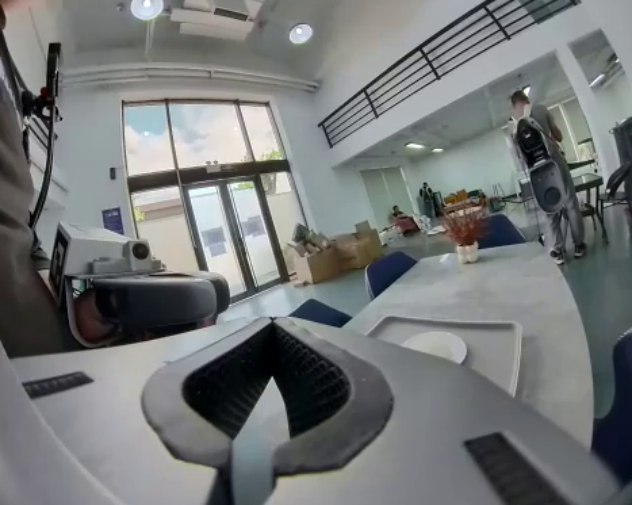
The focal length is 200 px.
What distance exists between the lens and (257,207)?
4.059 meters

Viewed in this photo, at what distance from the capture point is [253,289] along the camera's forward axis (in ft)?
12.824

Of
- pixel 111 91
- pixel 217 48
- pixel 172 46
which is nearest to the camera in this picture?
pixel 111 91

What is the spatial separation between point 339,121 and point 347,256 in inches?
132.86

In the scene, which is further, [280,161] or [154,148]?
[280,161]

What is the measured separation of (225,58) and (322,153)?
3.352 metres

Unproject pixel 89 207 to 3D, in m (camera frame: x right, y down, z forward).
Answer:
(-3.294, -0.530, 1.869)

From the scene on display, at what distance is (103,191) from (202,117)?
8.211 ft

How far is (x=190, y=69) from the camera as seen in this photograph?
2.514m

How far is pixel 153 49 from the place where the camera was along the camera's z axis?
2.039 metres

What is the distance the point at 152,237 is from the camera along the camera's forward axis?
2.735m

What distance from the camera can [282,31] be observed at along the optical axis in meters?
3.111

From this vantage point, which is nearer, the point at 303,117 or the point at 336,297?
the point at 336,297

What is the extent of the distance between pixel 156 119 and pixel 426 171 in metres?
8.595

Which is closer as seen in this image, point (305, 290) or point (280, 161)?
point (305, 290)

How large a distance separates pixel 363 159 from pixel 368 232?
2696 mm

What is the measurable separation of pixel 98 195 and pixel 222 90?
3.318 metres

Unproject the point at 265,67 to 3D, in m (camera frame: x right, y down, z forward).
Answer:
(-1.053, -4.564, 3.739)

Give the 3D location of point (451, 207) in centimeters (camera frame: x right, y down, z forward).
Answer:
(470.3, -136.9, 658.5)

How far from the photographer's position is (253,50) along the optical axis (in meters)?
3.425

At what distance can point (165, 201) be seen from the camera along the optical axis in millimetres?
2874

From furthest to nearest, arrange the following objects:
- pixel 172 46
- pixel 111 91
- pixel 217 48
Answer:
pixel 217 48 → pixel 172 46 → pixel 111 91

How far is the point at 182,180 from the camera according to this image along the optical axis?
2.999 m
